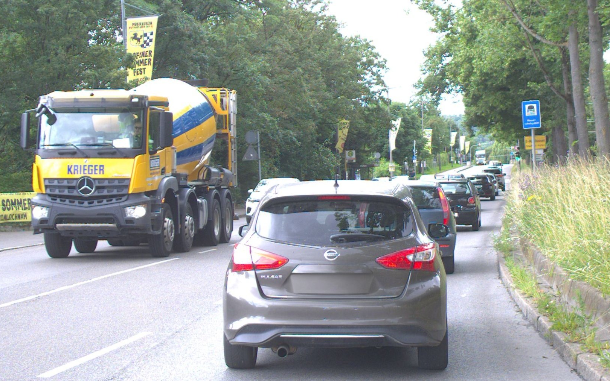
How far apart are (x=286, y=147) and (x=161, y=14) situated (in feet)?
74.5

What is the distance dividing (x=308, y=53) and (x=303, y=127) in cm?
1217

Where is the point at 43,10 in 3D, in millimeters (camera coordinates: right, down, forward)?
(-8955, -6117, 44036)

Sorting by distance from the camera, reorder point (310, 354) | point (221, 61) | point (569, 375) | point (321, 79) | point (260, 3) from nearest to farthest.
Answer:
point (310, 354) < point (569, 375) < point (221, 61) < point (260, 3) < point (321, 79)

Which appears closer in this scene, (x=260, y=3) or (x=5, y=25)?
(x=5, y=25)

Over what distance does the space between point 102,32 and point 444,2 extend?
14226mm

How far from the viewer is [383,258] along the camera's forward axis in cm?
949

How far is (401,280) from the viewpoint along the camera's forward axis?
9462mm

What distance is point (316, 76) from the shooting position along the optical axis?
6913 centimetres

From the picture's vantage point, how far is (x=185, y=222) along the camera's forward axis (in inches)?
1003

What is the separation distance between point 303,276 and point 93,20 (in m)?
35.1

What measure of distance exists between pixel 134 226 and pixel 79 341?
12.3 m

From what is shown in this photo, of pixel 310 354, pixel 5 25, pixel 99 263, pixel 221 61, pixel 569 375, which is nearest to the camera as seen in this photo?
pixel 310 354

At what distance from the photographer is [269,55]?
61.7m

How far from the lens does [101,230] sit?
24.4 m

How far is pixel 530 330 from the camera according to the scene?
43.3 feet

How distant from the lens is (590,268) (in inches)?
534

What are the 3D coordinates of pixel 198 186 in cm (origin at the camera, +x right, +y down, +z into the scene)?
(-230, -9, 2786)

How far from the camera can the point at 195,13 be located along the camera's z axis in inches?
2180

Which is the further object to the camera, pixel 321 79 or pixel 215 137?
pixel 321 79

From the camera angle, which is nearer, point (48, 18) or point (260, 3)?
point (48, 18)

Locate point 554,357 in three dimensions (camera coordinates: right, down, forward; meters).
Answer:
(2.16, 1.44, 11.22)

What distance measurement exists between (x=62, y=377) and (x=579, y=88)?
37.4m
